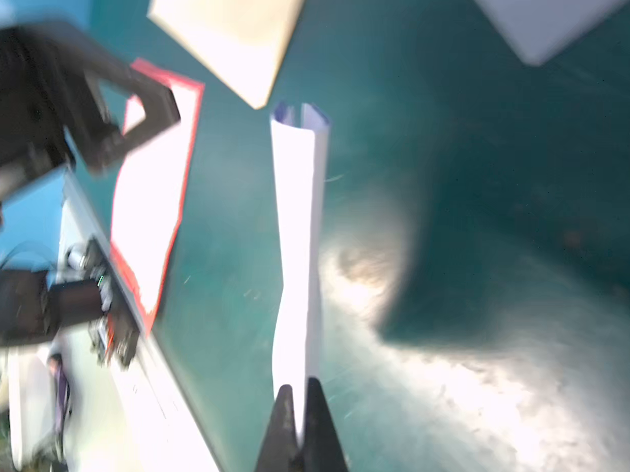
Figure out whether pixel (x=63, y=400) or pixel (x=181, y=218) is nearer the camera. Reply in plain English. Of pixel (x=181, y=218) and pixel (x=63, y=400), the one in front from the camera's view is pixel (x=181, y=218).
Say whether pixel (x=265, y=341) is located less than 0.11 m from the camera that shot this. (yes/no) no
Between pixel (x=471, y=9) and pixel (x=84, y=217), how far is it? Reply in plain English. Between pixel (x=84, y=217) and pixel (x=471, y=9), the distance is 0.626 m.
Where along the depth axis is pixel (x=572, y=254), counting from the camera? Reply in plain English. Pixel (x=572, y=254) has a depth from the camera of 0.138 m.
